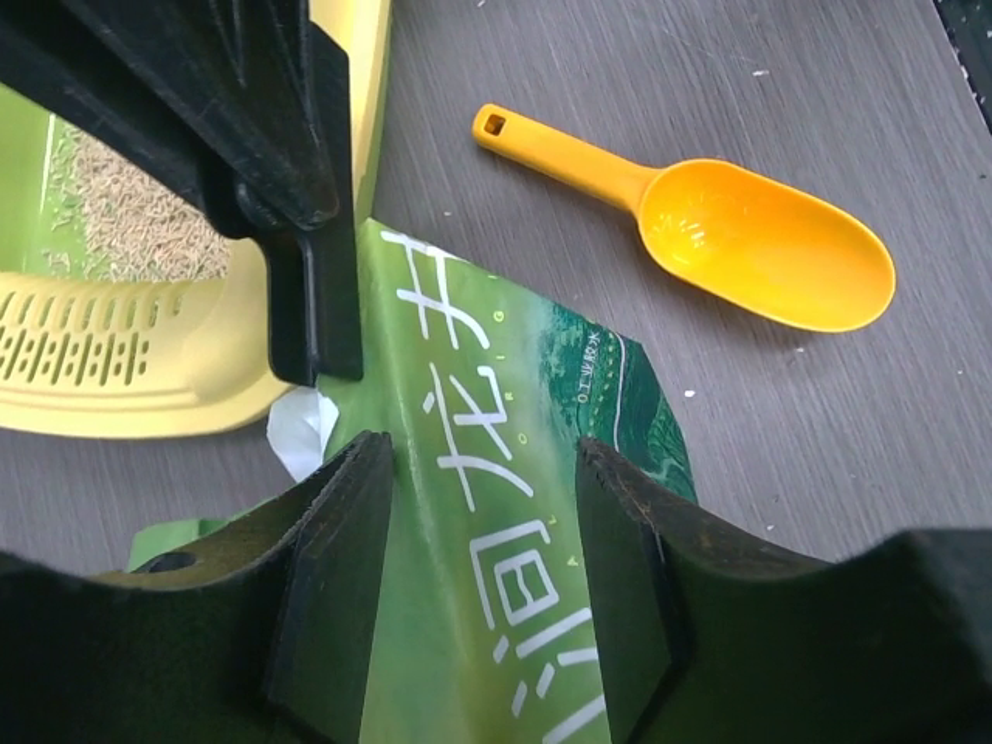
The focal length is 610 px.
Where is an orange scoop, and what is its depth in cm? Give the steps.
Pixel: (749, 239)
Endpoints: (476, 117), (889, 301)
Span in pixels = √((889 - 476)² + (301 - 117)²) = 452 px
Physical span ≈ 23.0 cm
Depth = focal length × physical span / span in pixels = 610 × 23.0 / 452 = 31.0 cm
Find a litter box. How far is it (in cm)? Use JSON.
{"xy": [112, 360], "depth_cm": 27.8}
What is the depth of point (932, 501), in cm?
30.5
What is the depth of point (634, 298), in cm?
33.9
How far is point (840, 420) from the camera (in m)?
0.32
